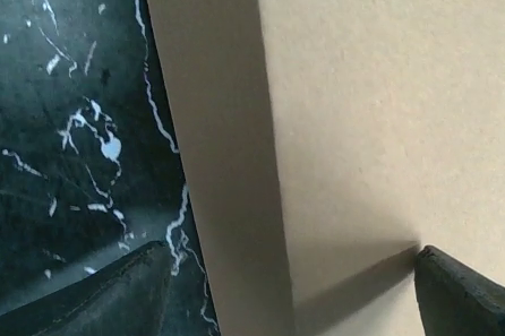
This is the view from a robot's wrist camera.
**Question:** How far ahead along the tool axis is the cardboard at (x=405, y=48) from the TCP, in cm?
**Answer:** 1.4cm

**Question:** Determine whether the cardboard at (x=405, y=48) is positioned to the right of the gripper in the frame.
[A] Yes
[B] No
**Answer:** A

